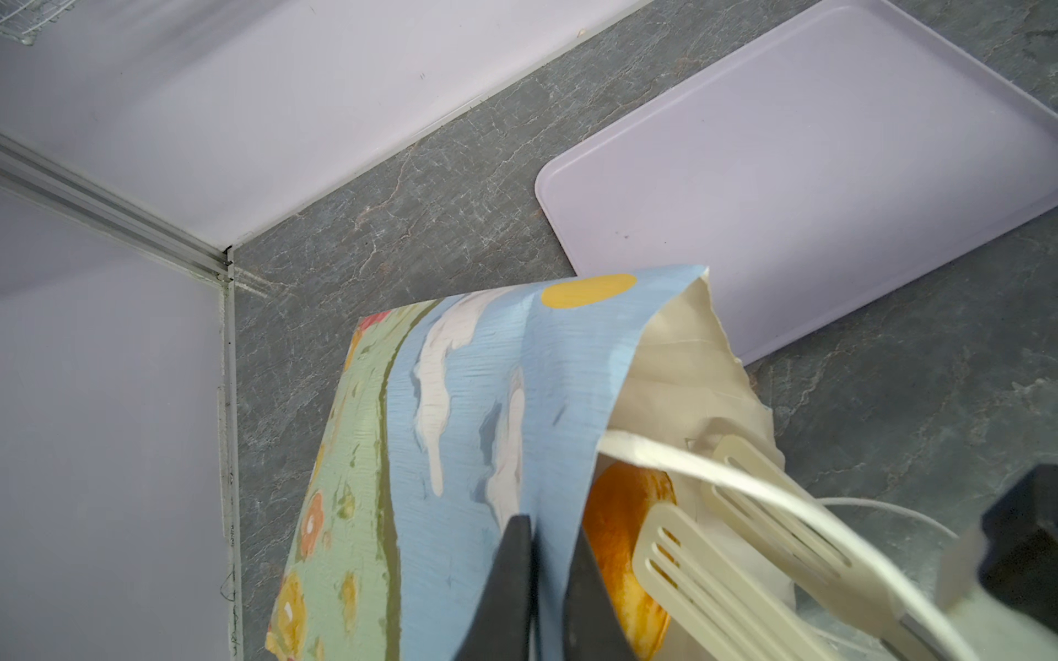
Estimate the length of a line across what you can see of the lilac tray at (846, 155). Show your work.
Actual span ≈ 27.5 cm
Edge pixels: (741, 48), (872, 300)
Apparent span = sqrt((872 - 741)^2 + (300 - 48)^2) = 284 px
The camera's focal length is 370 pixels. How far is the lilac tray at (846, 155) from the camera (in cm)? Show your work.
Distance = focal length * actual span / apparent span = 370 * 27.5 / 284 = 35.8 cm
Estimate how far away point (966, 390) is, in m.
0.26
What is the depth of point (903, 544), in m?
0.24
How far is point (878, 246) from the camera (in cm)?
30.2
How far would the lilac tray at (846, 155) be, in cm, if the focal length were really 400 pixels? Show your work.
Distance = focal length * actual span / apparent span = 400 * 27.5 / 284 = 38.7 cm
